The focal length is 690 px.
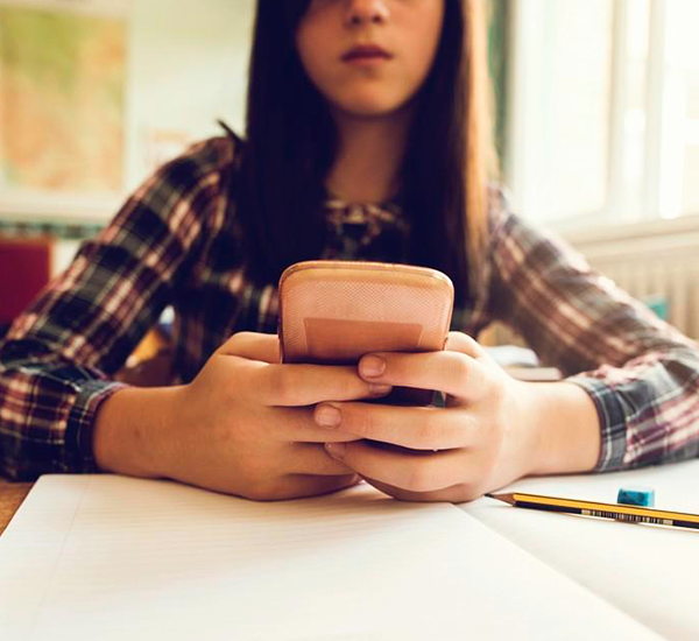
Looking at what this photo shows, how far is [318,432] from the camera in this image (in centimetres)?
41

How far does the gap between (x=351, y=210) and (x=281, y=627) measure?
2.04 feet

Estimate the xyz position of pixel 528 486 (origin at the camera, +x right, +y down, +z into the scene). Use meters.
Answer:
(0.12, 0.11, 0.48)

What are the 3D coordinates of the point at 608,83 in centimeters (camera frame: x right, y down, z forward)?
(71, -65, 188)

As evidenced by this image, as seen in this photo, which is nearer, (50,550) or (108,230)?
(50,550)

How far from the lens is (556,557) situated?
0.33 metres

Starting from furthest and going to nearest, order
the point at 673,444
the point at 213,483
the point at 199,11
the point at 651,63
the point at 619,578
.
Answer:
the point at 199,11, the point at 651,63, the point at 673,444, the point at 213,483, the point at 619,578

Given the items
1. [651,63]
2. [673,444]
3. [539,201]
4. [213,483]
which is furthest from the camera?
[539,201]

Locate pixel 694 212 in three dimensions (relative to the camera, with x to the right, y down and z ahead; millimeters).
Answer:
(687, -214, 1370)

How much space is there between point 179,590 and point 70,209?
283 centimetres

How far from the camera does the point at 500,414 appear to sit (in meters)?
0.43

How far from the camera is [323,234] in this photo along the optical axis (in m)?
0.80

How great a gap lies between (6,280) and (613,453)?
256cm

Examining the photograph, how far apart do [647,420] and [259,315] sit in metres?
0.40

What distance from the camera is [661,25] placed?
1.62 metres

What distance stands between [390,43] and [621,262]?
98 cm

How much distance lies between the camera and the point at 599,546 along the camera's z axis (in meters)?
0.35

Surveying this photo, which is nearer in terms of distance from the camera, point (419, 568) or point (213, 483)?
point (419, 568)

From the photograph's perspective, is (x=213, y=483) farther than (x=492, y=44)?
No

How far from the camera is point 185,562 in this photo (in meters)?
0.32

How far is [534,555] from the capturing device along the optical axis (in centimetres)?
33

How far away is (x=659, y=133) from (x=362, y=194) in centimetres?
110

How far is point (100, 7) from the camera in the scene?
2814 millimetres
